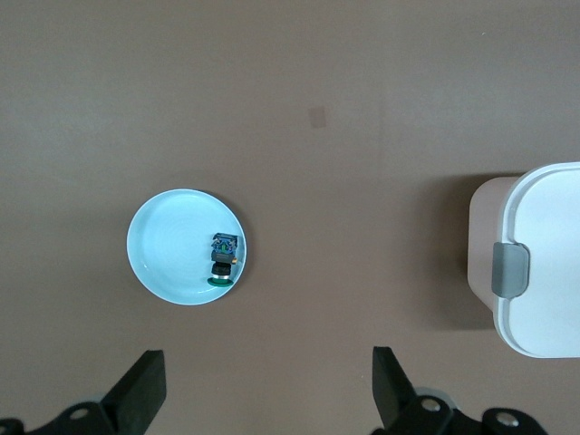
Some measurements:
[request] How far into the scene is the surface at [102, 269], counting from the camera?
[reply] 566 mm
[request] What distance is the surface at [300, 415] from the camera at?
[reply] 612 mm
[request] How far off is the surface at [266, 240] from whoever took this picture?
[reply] 556 mm
